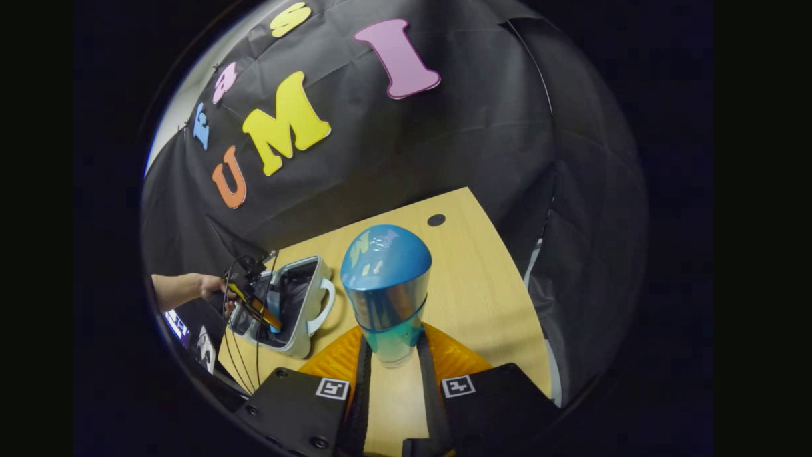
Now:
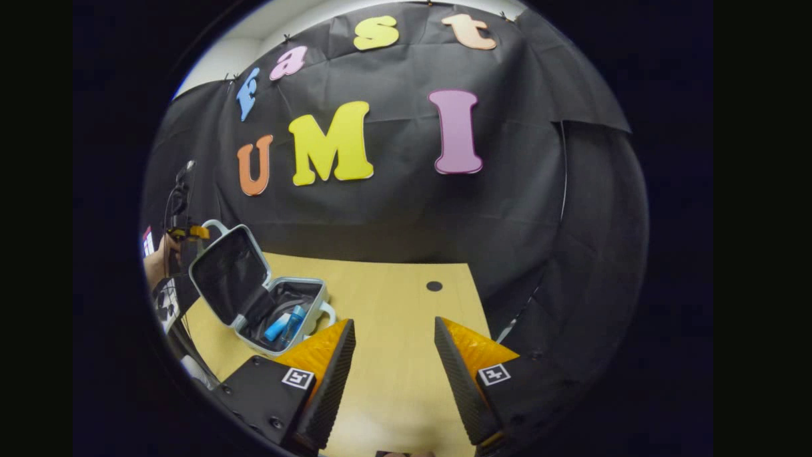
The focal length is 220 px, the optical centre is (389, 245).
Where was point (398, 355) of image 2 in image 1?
hidden
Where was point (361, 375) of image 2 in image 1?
hidden
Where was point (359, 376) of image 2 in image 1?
hidden
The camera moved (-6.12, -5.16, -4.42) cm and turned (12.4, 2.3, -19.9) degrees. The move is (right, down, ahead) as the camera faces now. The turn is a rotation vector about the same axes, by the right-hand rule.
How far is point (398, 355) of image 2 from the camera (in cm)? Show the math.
In image 1: hidden, so can't triangulate
Depth by eye ~ 46.7 cm
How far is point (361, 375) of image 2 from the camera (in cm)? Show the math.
In image 1: hidden, so can't triangulate
Depth by eye ~ 41.2 cm
